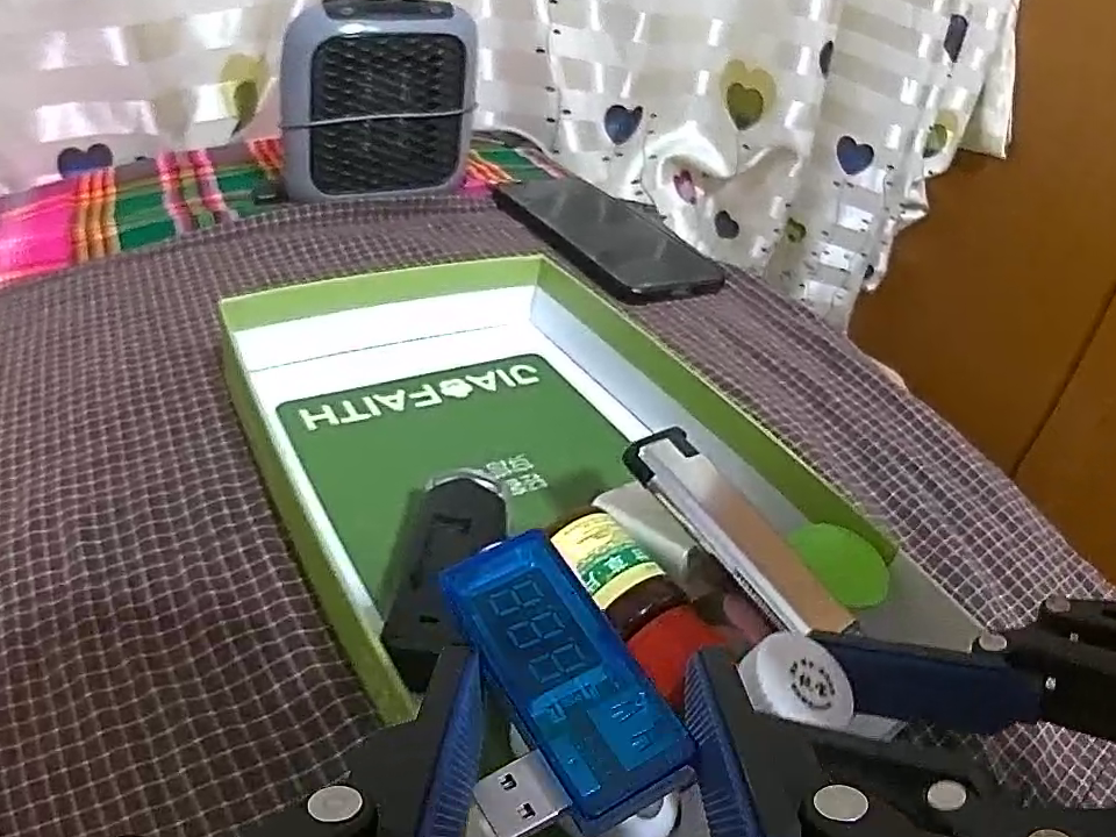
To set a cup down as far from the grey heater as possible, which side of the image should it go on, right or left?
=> right
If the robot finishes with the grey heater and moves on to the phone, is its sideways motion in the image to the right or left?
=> right
